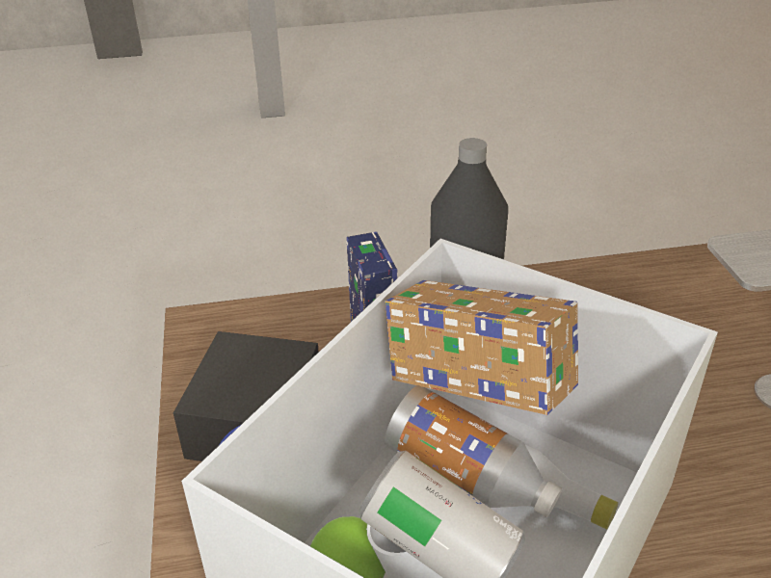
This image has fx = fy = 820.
Along the viewing direction, how far away is the box at (485, 344)?
A. 16.5 in
B. 29.0 in
Answer: B.
Quick check: width of the box at (485, 344)?
A. 2.5 in
B. 4.1 in
Answer: B.
I'd like to know which is nearer the camera: the can or the bottle at (469, 452).
A. the can
B. the bottle
Answer: A.
How far does the box at (485, 344) extend at its longest?
A. 14.1 in
B. 28.0 in
C. 7.1 in
D. 55.5 in
Answer: C.
